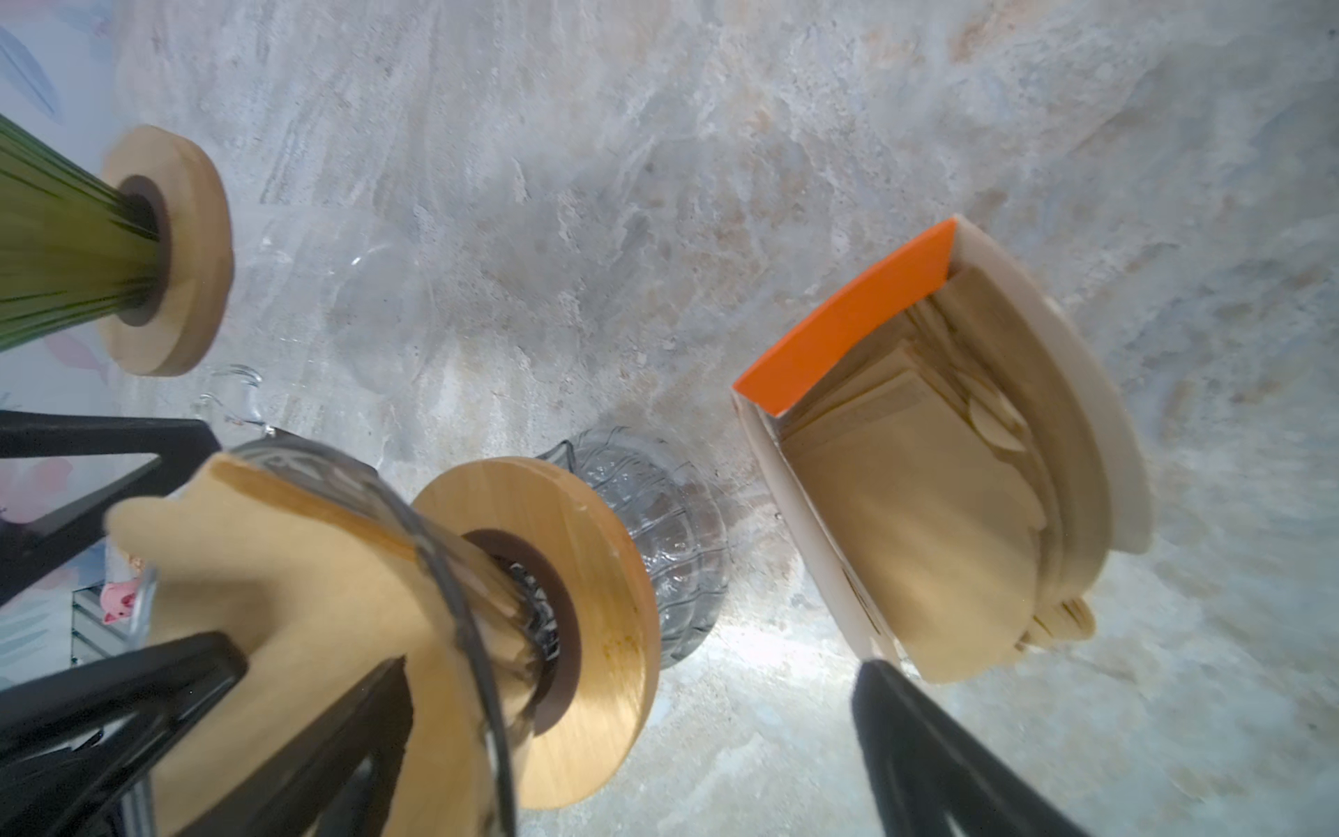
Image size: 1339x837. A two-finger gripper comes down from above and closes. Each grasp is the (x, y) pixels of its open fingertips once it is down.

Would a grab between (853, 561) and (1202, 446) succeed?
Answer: Yes

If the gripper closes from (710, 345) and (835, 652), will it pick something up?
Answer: Yes

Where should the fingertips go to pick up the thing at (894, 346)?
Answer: [[741, 430], [1134, 393]]

